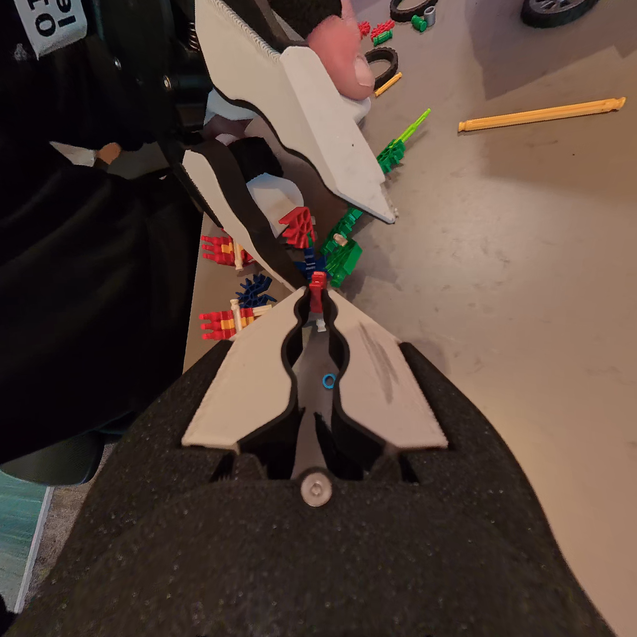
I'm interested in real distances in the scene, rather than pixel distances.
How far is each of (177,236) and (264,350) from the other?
0.310 metres

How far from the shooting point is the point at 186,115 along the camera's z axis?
133 millimetres

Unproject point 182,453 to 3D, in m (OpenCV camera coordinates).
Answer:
(-0.031, 0.031, 0.061)

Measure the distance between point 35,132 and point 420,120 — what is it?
0.311 meters

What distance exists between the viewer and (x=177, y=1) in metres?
0.097

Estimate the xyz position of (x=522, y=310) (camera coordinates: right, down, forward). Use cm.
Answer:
(11.4, -0.5, 14.9)

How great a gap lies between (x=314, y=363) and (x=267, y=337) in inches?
3.64

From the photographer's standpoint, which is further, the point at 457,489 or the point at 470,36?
the point at 470,36

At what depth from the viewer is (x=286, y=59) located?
86 mm

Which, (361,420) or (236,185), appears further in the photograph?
(236,185)

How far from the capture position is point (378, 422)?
0.224ft

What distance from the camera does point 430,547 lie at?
0.145 feet

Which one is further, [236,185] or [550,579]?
[236,185]

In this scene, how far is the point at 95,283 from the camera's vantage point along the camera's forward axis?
25.8 centimetres

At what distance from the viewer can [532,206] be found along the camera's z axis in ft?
0.533

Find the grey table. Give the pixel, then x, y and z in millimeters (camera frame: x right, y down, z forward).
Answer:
(517, 310), at (111, -5, 150)

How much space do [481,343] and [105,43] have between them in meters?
0.245

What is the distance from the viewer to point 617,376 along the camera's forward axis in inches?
4.96
